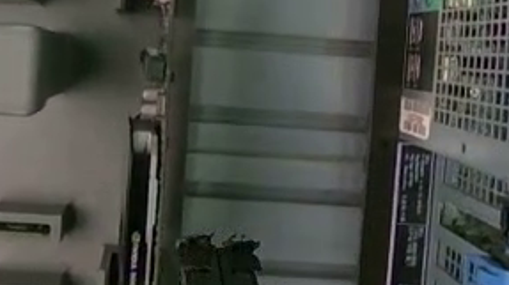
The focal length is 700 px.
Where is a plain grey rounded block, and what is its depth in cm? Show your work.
Position in the image: (7, 68)
Opposite edges: (8, 114), (14, 25)
Apparent size = √((14 - 8)² + (114 - 25)²) = 89 px
Actual size ≈ 2.8 cm
Depth = focal length × actual size / apparent size = 700 × 2.8 / 89 = 22.0 cm
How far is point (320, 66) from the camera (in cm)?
36.6
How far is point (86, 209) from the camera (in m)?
0.36
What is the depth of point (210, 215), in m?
0.37
